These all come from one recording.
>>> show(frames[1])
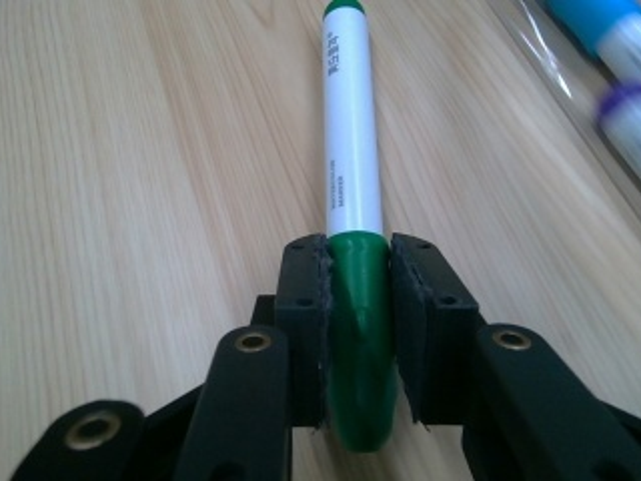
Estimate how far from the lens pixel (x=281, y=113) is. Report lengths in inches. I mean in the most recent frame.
roughly 5.5 inches
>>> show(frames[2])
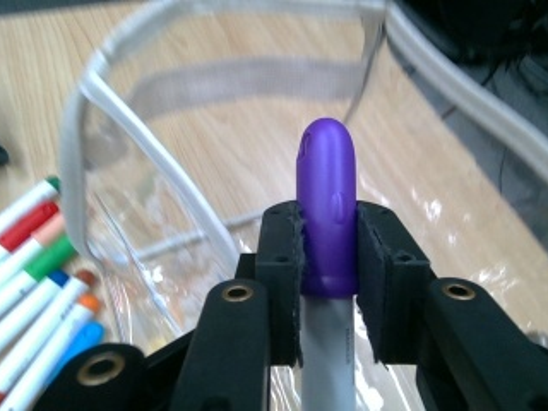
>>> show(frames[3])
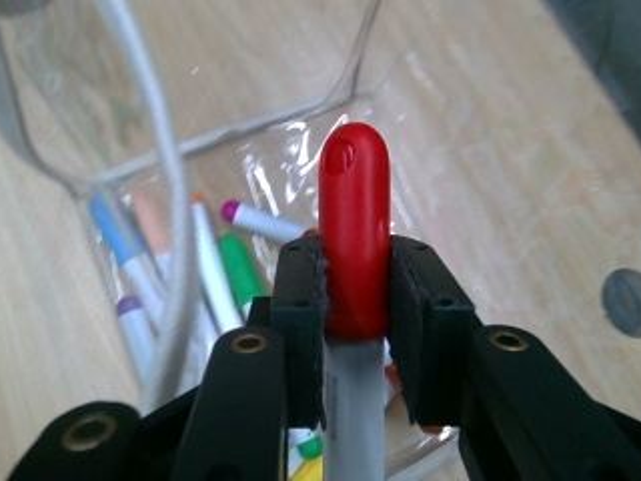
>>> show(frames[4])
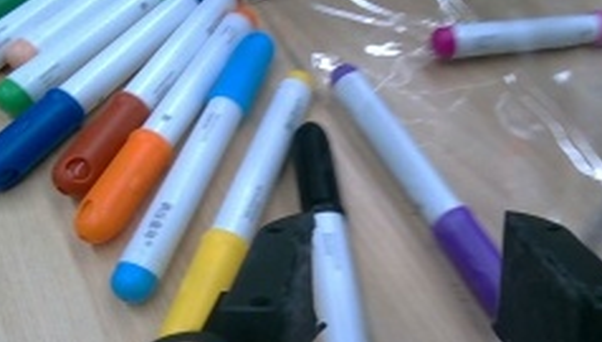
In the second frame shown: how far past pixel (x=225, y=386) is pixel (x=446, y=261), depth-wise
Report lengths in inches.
roughly 11.8 inches
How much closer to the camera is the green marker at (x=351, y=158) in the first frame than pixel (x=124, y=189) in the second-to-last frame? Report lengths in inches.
6.8 inches
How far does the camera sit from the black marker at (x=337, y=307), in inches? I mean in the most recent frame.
roughly 6.9 inches
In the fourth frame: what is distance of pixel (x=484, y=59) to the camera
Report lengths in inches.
roughly 10.6 inches
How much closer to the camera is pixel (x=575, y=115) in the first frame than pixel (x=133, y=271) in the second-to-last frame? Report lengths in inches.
4.3 inches
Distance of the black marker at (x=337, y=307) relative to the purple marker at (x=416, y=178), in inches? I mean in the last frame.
roughly 2.4 inches
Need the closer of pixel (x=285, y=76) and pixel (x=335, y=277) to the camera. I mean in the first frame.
pixel (x=335, y=277)
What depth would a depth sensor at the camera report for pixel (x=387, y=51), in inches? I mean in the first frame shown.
roughly 5.9 inches
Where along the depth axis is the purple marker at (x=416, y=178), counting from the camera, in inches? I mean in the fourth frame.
roughly 8.1 inches
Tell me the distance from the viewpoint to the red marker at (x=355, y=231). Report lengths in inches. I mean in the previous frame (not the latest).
roughly 3.9 inches
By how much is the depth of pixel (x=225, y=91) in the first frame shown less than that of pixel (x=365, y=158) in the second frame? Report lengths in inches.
9.8 inches
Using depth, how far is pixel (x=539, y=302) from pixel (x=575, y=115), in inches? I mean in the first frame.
roughly 2.6 inches
